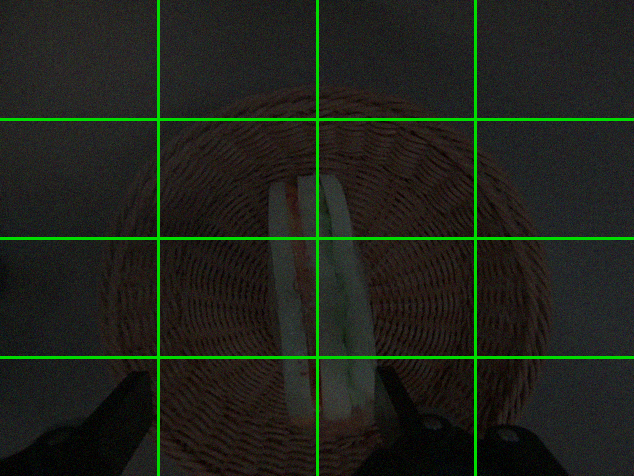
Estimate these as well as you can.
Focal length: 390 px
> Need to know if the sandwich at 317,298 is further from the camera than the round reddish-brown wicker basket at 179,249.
nope
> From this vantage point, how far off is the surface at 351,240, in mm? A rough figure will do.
227 mm
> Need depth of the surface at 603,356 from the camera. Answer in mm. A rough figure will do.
298 mm
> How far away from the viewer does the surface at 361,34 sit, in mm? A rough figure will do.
269 mm
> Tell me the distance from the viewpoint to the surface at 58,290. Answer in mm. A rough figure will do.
306 mm
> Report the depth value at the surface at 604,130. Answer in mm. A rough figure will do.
273 mm
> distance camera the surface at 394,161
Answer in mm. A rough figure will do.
259 mm
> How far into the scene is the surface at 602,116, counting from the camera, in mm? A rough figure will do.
272 mm
